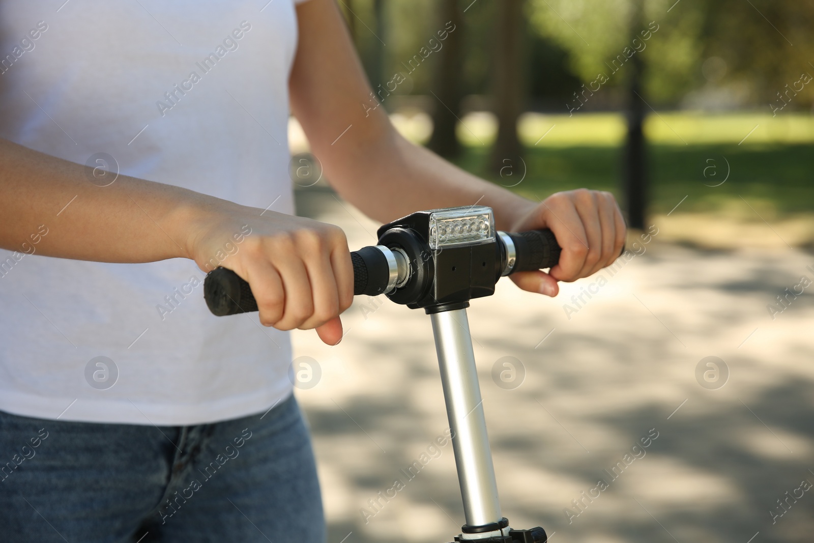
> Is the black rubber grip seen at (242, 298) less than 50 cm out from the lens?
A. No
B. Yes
A
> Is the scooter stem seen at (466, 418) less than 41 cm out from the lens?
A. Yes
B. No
B
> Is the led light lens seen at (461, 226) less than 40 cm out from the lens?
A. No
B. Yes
A
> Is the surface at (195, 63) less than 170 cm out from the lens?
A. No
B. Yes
B
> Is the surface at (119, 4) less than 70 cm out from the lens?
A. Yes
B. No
B
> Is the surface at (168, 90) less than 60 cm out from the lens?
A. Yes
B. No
B
